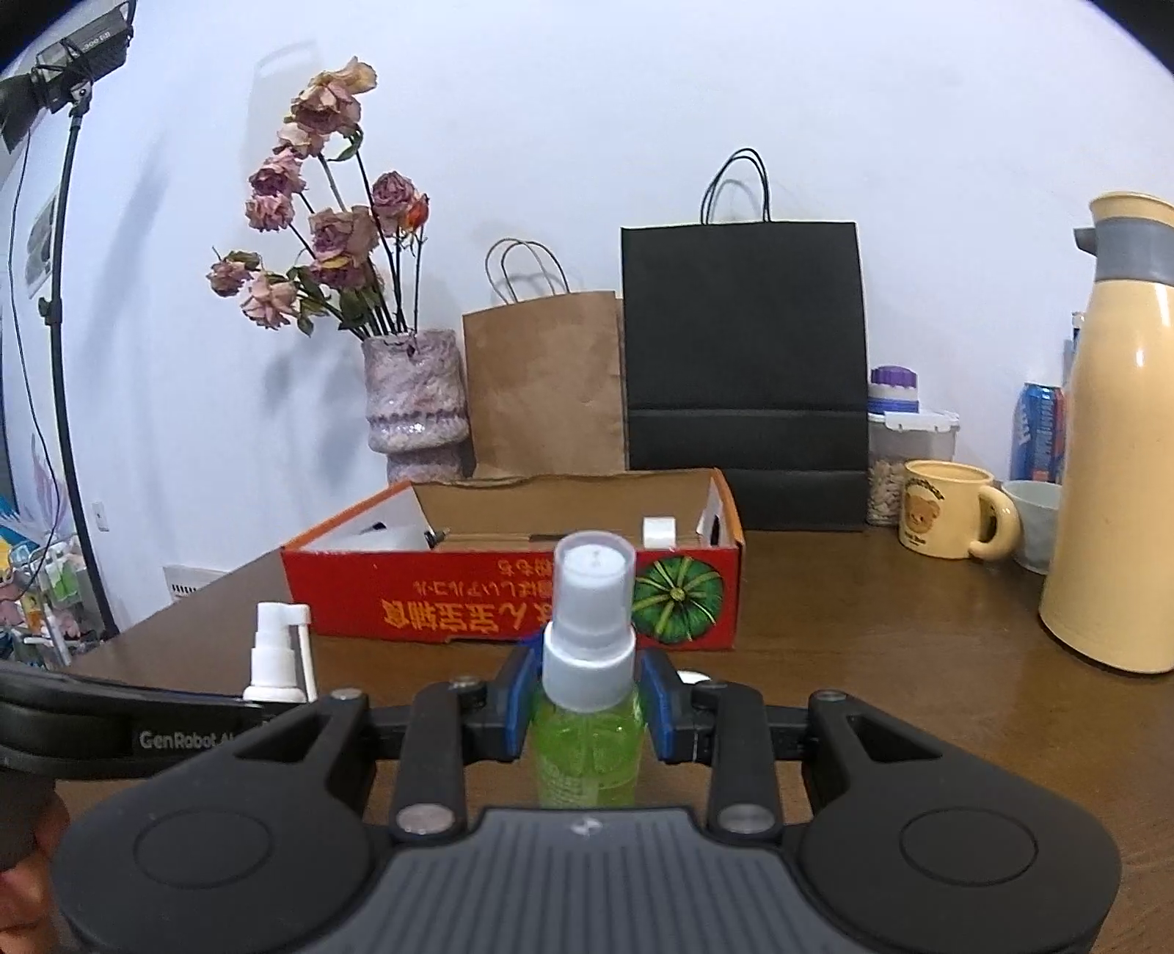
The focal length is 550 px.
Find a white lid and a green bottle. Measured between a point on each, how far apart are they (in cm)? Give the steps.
White lid: at (588, 641), depth ≈ 11.3 cm
Green bottle: at (588, 720), depth ≈ 12.0 cm
Gap across the image ≈ 2.0 cm
Depth gap = 12.0 - 11.3 = 0.7 cm
Distance = √(gap across the image² + depth gap²) = √(2.0² + 0.7²) = 2.1 cm
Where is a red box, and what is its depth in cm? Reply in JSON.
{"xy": [422, 561], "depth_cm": 34.5}
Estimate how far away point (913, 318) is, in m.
0.553
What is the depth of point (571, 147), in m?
0.589
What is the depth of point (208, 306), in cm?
81.9
